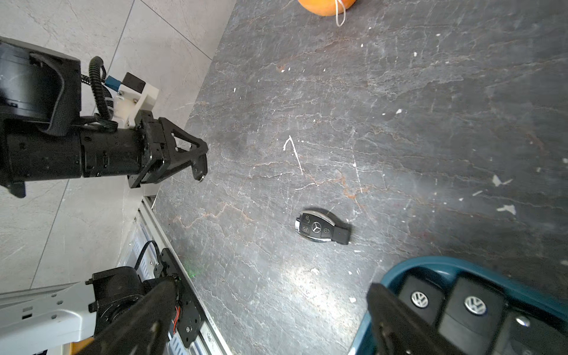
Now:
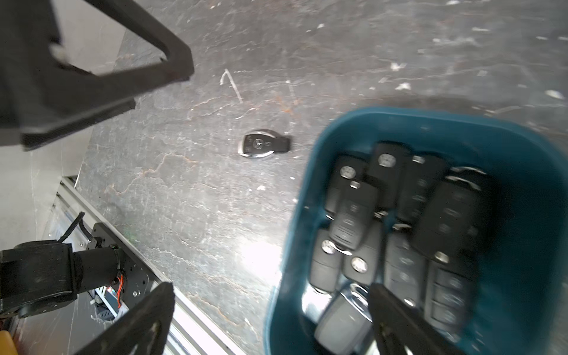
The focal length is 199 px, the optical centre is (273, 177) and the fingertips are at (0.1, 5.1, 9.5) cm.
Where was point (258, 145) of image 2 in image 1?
[316, 229]
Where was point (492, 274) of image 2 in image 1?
out of view
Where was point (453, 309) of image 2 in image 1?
out of view
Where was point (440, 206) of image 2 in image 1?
out of view
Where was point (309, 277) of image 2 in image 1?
out of view
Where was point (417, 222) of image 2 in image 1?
out of view
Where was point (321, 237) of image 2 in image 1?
out of view
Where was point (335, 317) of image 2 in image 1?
out of view
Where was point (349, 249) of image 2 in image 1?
out of view
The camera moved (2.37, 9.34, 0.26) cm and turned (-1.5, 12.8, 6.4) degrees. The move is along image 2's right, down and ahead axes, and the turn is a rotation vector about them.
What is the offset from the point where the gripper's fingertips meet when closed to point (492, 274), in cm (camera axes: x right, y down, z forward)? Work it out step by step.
Same point in image 1: out of view, so can't triangulate
Depth by eye ≈ 15.9 cm
Right of the camera ≈ 17.5 cm
Down from the camera ≈ 7.2 cm
From the fingertips = (right, down, depth) − fingertips = (17.5, 7.2, 15.9) − (0.1, 5.1, 9.5) = (17.4, 2.1, 6.4) cm
Is that point where the fingertips would close? no
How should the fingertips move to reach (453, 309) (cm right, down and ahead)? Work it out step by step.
Same point in image 1: out of view, so can't triangulate
Depth by eye ≈ 16.4 cm
Right of the camera ≈ 14.9 cm
Down from the camera ≈ 10.2 cm
From the fingertips = (right, down, depth) − fingertips = (14.9, 10.2, 16.4) − (0.1, 5.1, 9.5) = (14.8, 5.1, 6.9) cm
Is that point where the fingertips would close? no
